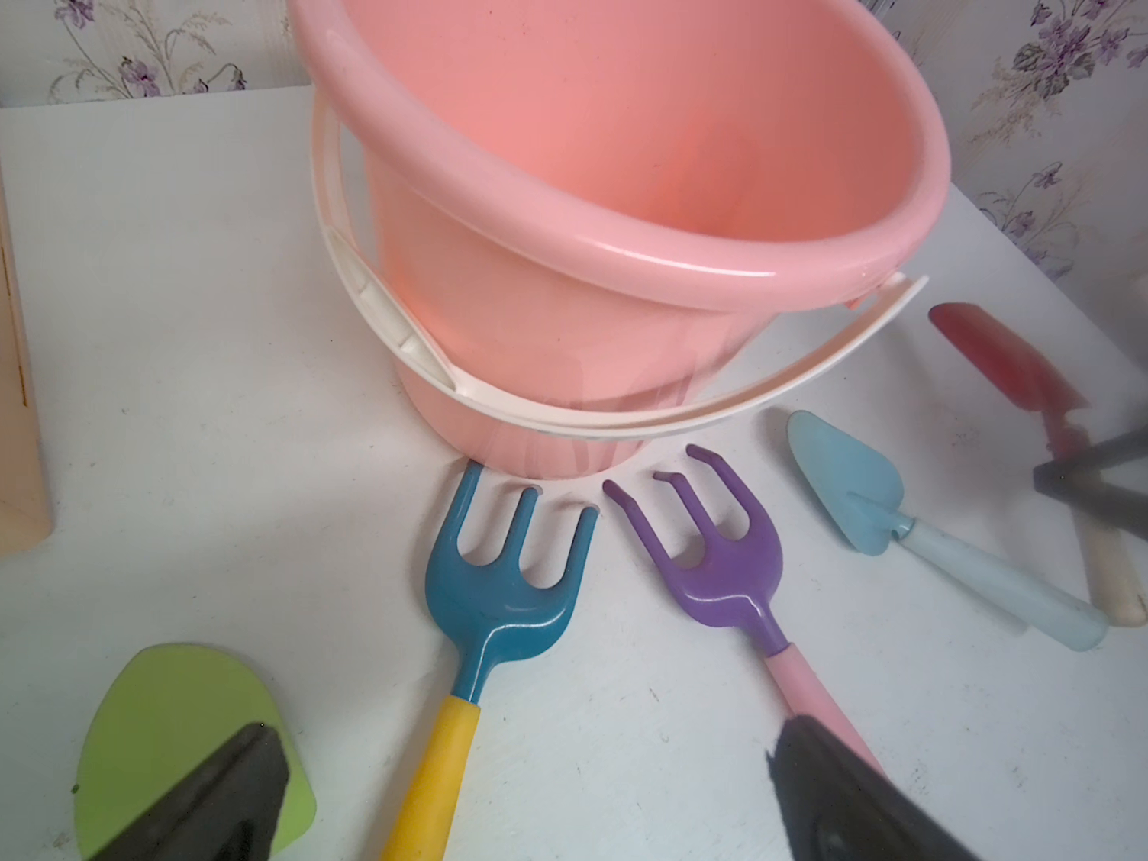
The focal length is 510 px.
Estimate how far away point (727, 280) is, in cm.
12.1
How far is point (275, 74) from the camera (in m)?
0.404
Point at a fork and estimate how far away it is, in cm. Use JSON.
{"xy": [721, 589], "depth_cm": 26.5}
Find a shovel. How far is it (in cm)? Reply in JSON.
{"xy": [854, 478], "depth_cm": 32.4}
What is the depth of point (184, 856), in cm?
6.8
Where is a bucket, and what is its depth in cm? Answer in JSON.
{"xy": [650, 173], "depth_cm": 28.4}
